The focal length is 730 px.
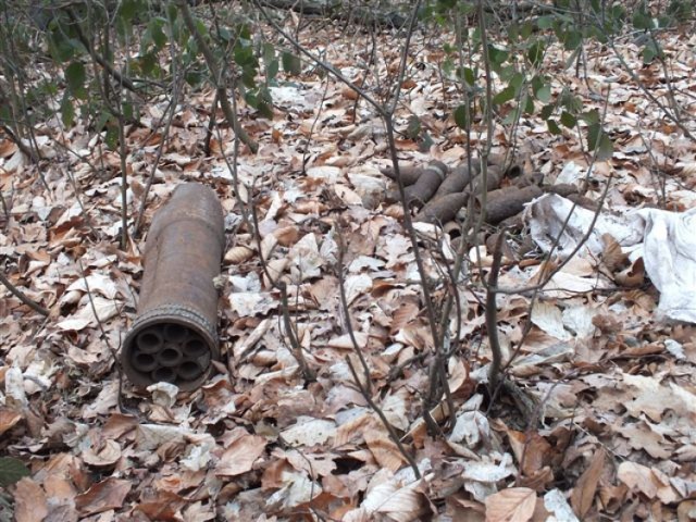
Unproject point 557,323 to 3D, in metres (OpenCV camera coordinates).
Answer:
(0.87, 0.26, 3.03)

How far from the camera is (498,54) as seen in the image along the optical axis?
415 centimetres

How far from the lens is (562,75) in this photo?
593 cm

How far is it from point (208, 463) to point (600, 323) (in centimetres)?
160

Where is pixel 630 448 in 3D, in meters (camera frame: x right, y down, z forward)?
(0.90, 0.60, 2.33)

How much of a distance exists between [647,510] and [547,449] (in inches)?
13.0

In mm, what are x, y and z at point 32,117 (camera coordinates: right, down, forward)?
(-2106, -953, 4887)

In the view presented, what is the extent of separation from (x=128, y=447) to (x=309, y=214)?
174 cm

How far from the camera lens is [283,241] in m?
3.82

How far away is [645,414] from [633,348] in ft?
1.28

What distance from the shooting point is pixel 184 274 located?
312 centimetres

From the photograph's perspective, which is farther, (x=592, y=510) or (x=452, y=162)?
(x=452, y=162)

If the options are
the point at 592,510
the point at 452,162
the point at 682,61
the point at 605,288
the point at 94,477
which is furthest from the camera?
the point at 682,61

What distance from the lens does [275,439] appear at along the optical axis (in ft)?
8.69

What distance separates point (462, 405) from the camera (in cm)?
259

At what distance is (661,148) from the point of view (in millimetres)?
4398

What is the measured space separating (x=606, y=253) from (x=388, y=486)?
1649 mm

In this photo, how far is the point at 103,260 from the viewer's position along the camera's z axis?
3.87 meters

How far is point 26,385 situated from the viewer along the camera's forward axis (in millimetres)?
3074

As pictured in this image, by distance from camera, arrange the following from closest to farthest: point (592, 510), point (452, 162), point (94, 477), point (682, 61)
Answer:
point (592, 510)
point (94, 477)
point (452, 162)
point (682, 61)

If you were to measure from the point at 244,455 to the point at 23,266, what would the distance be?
2.13 meters

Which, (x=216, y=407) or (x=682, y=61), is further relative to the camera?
(x=682, y=61)
